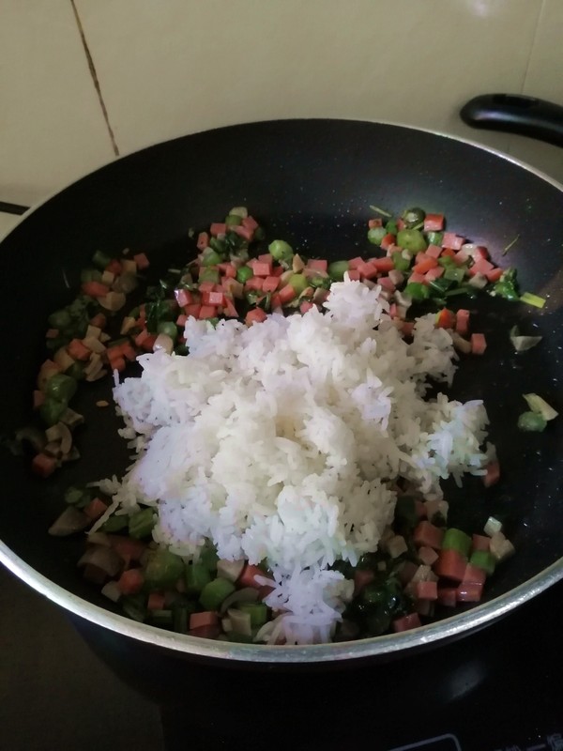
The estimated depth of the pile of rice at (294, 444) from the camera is 17.7 in.
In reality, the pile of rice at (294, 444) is 6.3 in wide.
